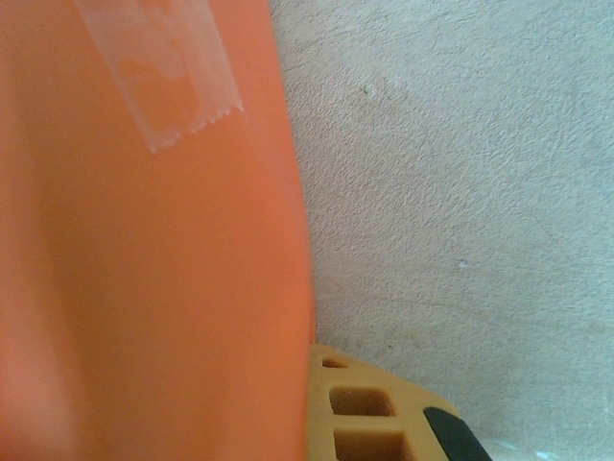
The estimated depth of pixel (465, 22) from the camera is 7.7 cm.
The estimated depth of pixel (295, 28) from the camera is 8.4 cm.
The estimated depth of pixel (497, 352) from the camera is 8.5 cm.
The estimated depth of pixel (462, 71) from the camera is 7.8 cm.
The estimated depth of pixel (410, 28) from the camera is 7.9 cm.
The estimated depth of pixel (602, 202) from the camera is 7.6 cm.
